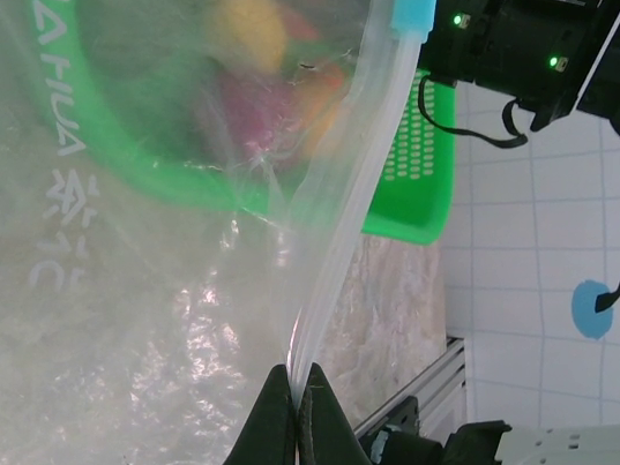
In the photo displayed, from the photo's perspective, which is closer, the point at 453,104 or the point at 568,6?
the point at 568,6

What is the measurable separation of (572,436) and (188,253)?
0.341 metres

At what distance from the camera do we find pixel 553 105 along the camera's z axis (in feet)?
0.840

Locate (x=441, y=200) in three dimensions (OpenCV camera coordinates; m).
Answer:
(0.121, -0.030, 0.422)

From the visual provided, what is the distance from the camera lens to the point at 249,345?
1.136ft

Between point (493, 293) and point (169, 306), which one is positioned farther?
point (493, 293)

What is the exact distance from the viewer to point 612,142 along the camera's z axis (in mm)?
623

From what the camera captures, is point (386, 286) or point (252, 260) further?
point (386, 286)

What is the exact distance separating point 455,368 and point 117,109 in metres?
0.649

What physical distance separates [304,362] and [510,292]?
70.1cm

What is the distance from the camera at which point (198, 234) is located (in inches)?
12.06

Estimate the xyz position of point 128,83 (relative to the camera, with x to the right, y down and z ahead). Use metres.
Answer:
(-0.107, -0.088, 0.260)

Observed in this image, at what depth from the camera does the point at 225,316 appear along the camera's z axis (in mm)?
326

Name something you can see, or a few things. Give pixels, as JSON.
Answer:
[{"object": "zipper", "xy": [355, 184]}]

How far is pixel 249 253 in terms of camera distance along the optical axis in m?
0.341

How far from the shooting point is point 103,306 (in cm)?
25.0

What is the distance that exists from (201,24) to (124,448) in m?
0.267

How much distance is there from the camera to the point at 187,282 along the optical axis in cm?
29.8
